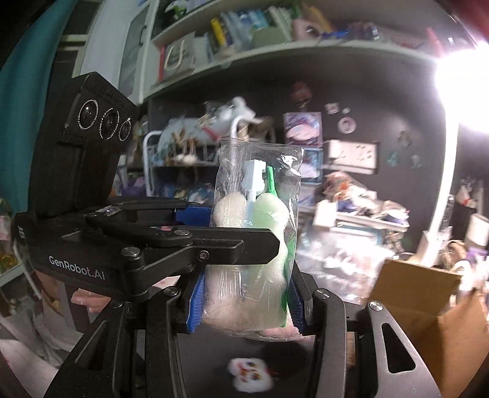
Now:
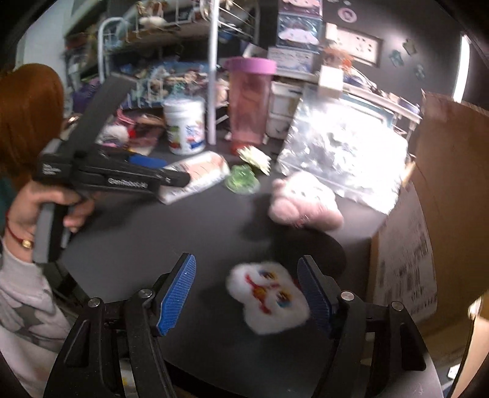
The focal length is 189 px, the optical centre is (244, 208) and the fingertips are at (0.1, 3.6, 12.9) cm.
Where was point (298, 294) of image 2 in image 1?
[266, 376]
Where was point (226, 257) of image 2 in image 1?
[232, 352]
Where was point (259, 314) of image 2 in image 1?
[241, 382]
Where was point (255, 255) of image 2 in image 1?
[250, 353]
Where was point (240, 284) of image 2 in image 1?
[234, 367]
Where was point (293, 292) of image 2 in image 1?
[263, 375]
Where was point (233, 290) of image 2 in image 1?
[230, 369]
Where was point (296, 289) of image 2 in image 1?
[267, 373]
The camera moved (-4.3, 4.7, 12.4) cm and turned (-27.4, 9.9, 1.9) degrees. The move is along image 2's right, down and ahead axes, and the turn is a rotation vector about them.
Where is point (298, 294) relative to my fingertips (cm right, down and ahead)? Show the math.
Same point in image 1: (266, 376)
Lens distortion: too large to triangulate
Estimated depth ≈ 12.4 cm
Right of the camera ≈ 4.0 cm
Down from the camera ≈ 6.3 cm
From the fingertips = (right, down, depth) - fingertips = (4.0, 6.3, 12.4) - (0.1, 3.6, 12.9) = (3.9, 2.7, -0.5) cm
Between the fingers? no
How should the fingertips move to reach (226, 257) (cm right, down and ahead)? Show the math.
Same point in image 1: (232, 352)
Lens distortion: significant, but it mostly cancels in the depth
Without the rotation = (232, 352) rotated by (27.4, -9.9, -1.9) degrees = (206, 243)
Parallax in x = 206 - 226 = -20 px
Pixels from centre = 206 - 244 = -38 px
Depth = (focal length · move right - pixels from centre · move ahead) / parallax = (189 · (-4.3) - (-38) · 12.4) / (-20) = (-812.7 - (-471.2)) / (-20) = -341.5 / (-20) = 17.1 cm
Right of the camera ≈ -1.6 cm
Down from the camera ≈ 4.6 cm
From the fingertips = (right, down, depth) - fingertips = (-1.6, 4.6, 17.1) - (0.1, 3.6, 12.9) = (-1.7, 1.0, 4.2) cm
Between the fingers? no
